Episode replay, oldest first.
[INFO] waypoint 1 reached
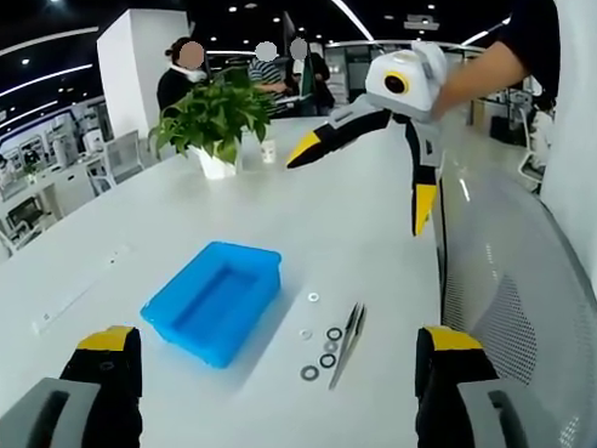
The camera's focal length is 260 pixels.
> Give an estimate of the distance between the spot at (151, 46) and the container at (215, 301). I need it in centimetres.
356.2 cm
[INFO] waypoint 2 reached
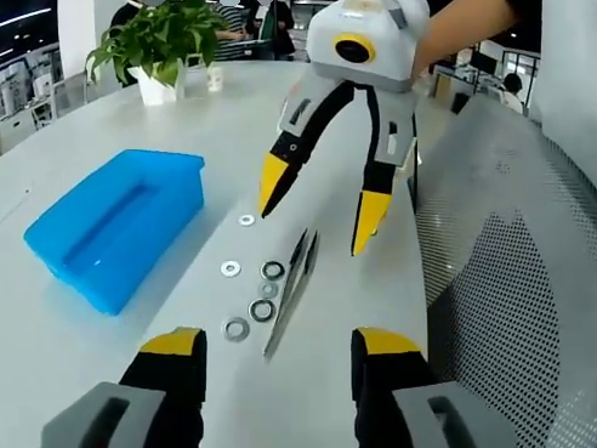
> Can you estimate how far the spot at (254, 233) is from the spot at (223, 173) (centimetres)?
12.1 cm
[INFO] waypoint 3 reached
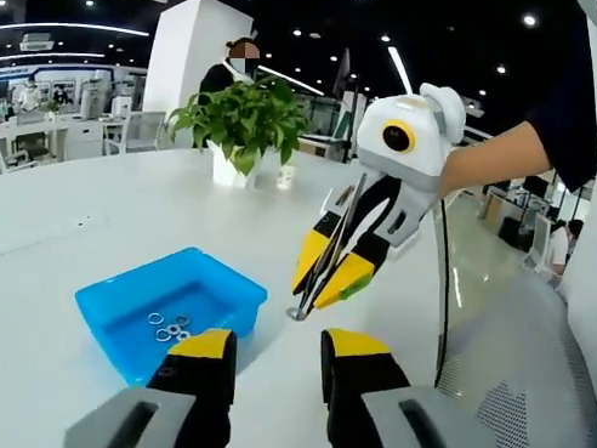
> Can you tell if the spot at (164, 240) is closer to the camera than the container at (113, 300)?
no
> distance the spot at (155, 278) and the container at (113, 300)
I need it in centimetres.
5.9 cm
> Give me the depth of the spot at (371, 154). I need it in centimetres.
20.4 cm
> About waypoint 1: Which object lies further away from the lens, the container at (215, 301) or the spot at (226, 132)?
the spot at (226, 132)
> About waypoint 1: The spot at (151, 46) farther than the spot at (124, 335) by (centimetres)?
222.3 cm
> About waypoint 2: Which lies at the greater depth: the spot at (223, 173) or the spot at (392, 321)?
the spot at (223, 173)
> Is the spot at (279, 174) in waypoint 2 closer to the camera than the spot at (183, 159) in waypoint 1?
yes
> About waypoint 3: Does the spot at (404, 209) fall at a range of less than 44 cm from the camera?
yes
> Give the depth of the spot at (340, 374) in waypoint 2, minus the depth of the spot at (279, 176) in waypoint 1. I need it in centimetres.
-60.1 cm
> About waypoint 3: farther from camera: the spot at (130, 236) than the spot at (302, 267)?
yes
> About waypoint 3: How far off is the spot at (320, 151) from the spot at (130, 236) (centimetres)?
183.0 cm
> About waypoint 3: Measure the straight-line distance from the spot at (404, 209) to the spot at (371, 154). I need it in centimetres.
5.3 cm
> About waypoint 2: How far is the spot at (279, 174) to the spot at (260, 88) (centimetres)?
66.4 cm
